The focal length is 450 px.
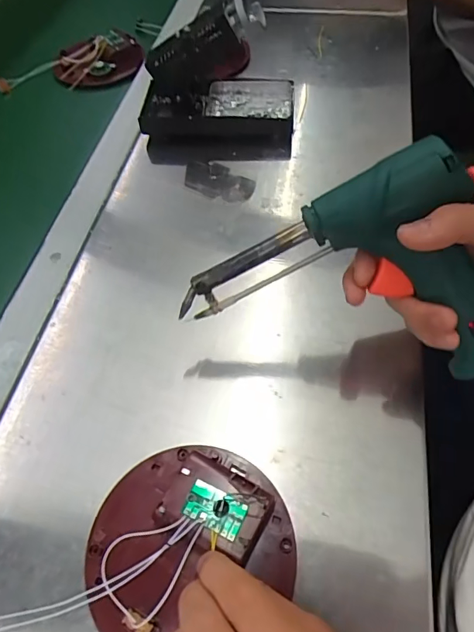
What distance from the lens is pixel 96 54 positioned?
23.71 inches

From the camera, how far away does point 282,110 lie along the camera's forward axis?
0.509 meters

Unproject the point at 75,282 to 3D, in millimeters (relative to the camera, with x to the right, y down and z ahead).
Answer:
(-142, -29, 395)

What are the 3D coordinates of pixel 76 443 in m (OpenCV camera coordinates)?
(-0.111, 0.088, 0.311)

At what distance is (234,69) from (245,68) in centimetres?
1.6

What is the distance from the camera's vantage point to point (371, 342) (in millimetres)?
397

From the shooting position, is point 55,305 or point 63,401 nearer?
point 63,401

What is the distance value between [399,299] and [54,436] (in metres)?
0.251

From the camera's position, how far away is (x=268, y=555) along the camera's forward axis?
0.865 ft

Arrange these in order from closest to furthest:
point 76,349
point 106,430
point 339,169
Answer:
point 106,430, point 76,349, point 339,169

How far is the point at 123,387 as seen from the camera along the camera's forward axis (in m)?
0.332

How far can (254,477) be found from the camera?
28.5 cm

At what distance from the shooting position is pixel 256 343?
1.381ft

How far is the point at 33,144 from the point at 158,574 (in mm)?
600

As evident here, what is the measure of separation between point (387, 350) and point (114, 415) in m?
0.226

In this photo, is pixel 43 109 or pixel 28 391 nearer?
pixel 28 391

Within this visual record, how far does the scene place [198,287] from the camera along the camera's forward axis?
11.52 inches

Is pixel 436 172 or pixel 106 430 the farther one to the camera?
pixel 106 430

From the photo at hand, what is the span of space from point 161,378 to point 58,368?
0.266 feet

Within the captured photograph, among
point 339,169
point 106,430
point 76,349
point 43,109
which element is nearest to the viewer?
point 106,430

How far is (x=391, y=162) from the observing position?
254 millimetres

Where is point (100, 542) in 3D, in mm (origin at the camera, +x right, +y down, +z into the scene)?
(-82, 136, 270)

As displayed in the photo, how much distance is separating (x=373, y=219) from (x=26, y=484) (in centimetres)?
27.9
